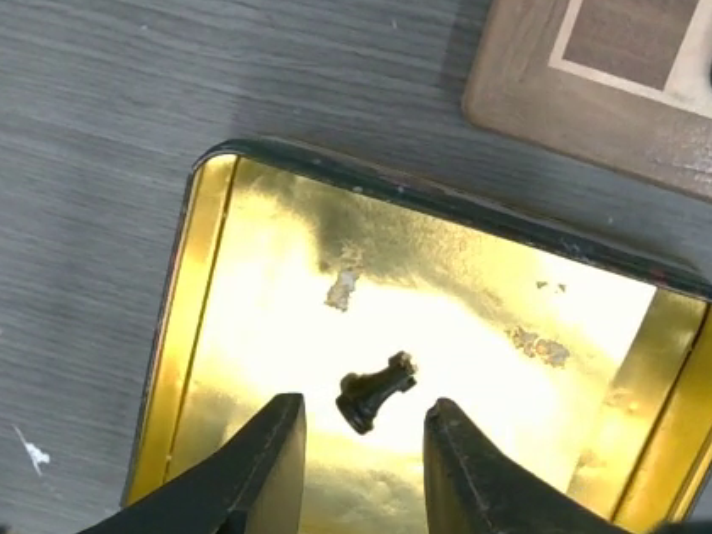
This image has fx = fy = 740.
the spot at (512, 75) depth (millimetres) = 218
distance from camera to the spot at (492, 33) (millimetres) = 217
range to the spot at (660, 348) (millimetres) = 251
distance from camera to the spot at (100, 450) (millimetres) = 292
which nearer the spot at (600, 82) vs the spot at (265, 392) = spot at (600, 82)
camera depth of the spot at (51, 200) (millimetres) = 272
